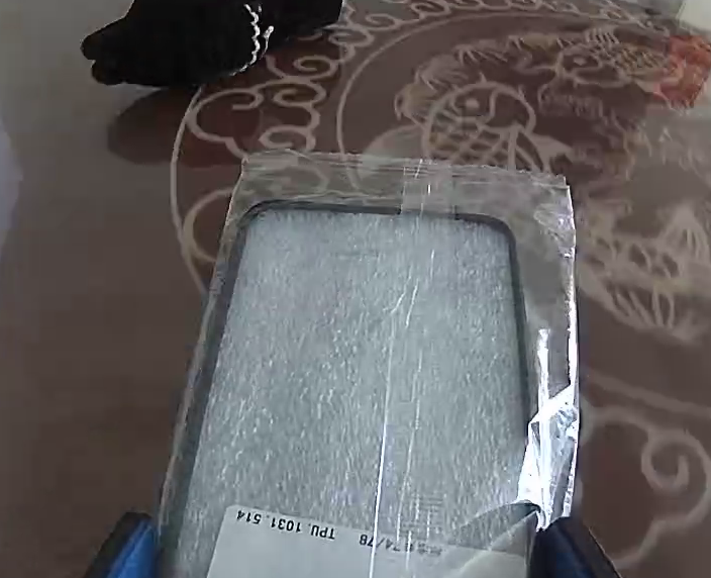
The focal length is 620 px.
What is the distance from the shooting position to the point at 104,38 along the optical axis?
20.9 centimetres

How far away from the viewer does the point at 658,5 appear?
1.086 ft

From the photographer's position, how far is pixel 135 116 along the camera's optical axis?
0.21 m

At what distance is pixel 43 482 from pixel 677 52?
0.34 meters

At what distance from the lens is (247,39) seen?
0.705ft

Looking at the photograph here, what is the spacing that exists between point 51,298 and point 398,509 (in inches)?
4.42

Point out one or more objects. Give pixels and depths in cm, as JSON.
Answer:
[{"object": "phone case", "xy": [363, 392], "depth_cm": 12.2}]

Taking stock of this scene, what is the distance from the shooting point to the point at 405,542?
0.333 ft

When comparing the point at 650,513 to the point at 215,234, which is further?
the point at 215,234

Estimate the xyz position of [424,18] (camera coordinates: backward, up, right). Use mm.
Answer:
(-275, 129, 33)

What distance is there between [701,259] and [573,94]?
0.09 meters

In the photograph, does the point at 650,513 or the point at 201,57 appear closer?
the point at 650,513

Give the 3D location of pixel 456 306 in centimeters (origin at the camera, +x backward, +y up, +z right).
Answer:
(-13.8, -0.4, 2.3)

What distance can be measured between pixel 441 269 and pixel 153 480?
0.267ft

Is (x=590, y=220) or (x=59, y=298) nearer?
(x=59, y=298)

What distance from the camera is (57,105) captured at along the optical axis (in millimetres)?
221

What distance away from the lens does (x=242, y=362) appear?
126 millimetres

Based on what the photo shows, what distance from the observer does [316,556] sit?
0.10 m
